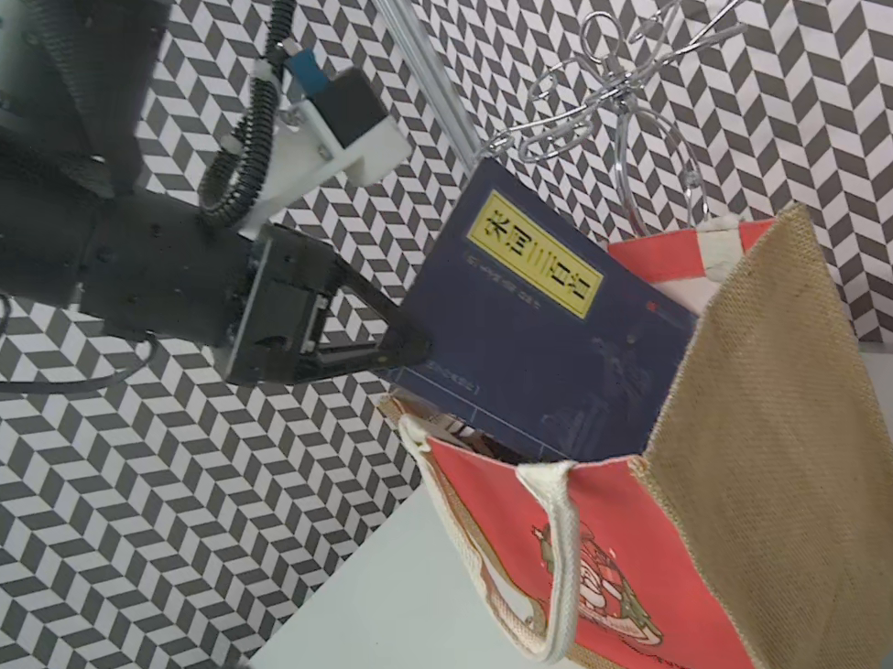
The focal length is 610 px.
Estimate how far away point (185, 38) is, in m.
0.669
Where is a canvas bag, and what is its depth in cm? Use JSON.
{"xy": [707, 564], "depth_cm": 26.3}
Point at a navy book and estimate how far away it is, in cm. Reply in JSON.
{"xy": [560, 339], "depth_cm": 37.6}
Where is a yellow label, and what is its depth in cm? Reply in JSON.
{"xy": [506, 232], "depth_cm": 35.5}
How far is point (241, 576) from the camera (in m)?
0.736
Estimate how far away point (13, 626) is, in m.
0.612
